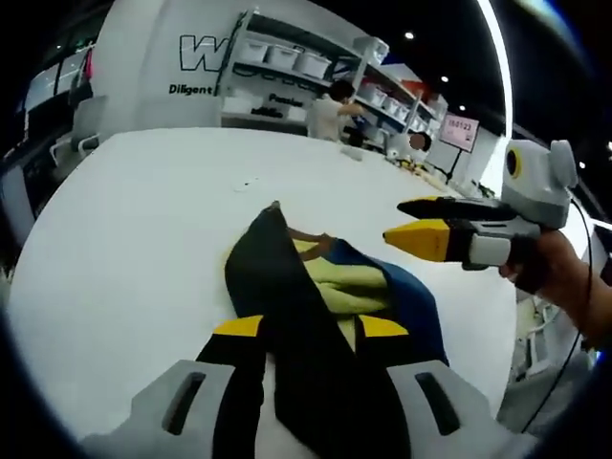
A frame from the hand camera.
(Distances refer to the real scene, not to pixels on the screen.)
Query: What's the spatial distance between the spot at pixel (x=459, y=343) and the spot at pixel (x=374, y=199)?
Result: About 15.9 inches
Query: What's the spatial distance between the spot at pixel (x=424, y=225) and the spot at pixel (x=472, y=280)?
Result: About 14.7 inches
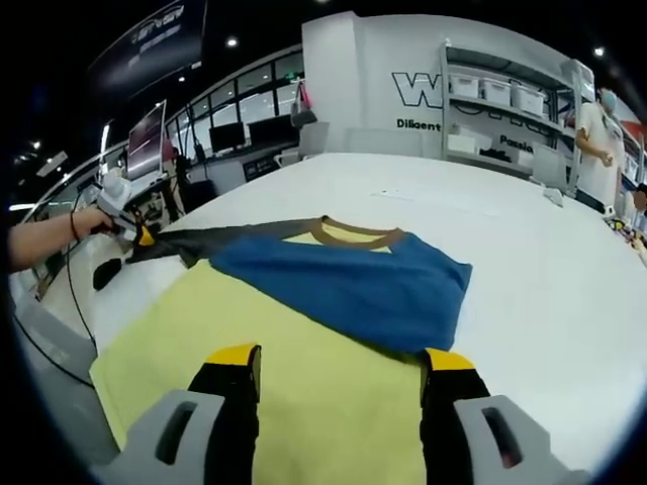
Query: What's the spatial distance between the spot at pixel (x=396, y=422) and the spot at pixel (x=255, y=199)?
Result: About 20.6 inches
Query: What's the spatial distance between the spot at pixel (x=182, y=184) and the spot at pixel (x=500, y=167)?
Result: About 151.8 inches
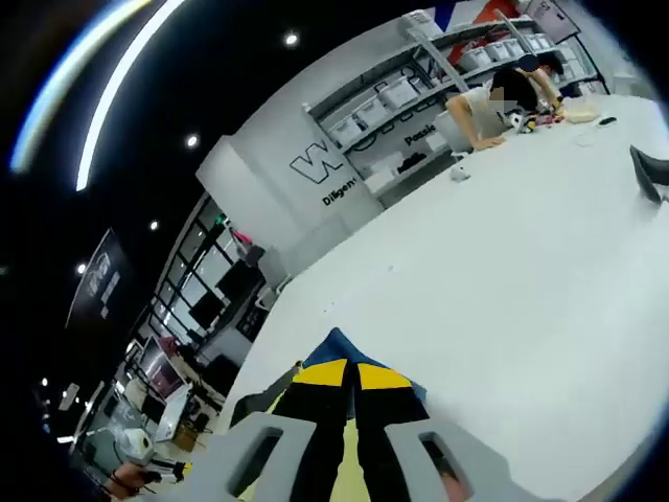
Query: What's the spatial distance between the spot at pixel (x=411, y=241) and the spot at pixel (x=435, y=116)?
Result: About 97.0 inches
Query: What's the spatial distance between the spot at pixel (x=220, y=305) and the spot at pixel (x=191, y=322)?
Result: About 93.5 inches
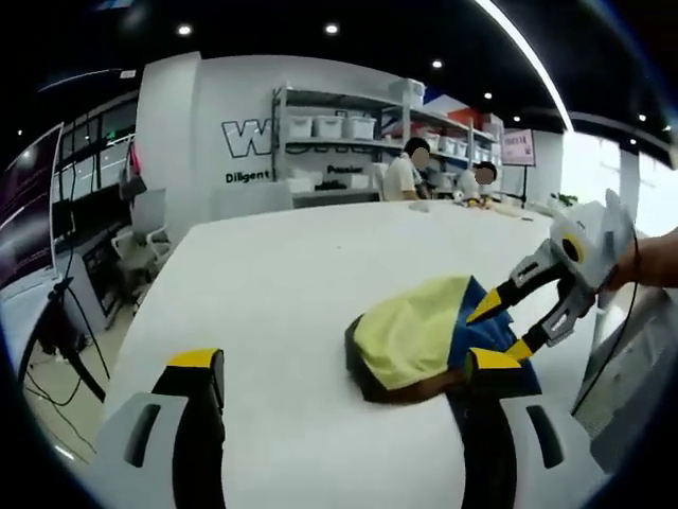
Query: What's the spatial distance between the spot at pixel (x=328, y=237) and the spot at pixel (x=428, y=242)?
Result: About 11.5 inches
Query: What's the spatial distance between the spot at pixel (x=254, y=87) and the spot at pixel (x=242, y=398)?
Result: About 115.2 inches
